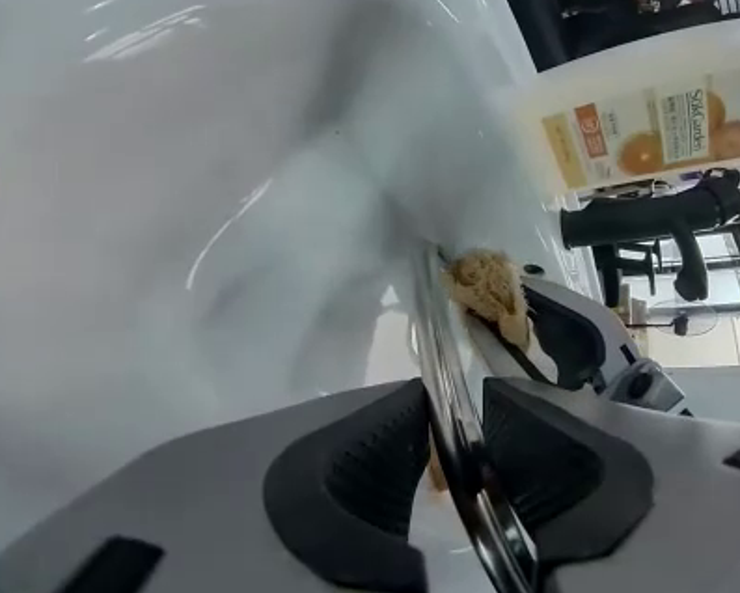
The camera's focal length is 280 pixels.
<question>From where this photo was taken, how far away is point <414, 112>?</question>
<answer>6.4 in</answer>
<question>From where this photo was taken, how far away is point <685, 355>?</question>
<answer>76.9 in</answer>
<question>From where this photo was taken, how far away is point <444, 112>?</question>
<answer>6.2 in</answer>
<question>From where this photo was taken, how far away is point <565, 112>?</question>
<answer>4.9 in</answer>
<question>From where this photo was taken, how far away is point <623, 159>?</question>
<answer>4.9 in</answer>
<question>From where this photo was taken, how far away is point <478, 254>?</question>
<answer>6.9 in</answer>
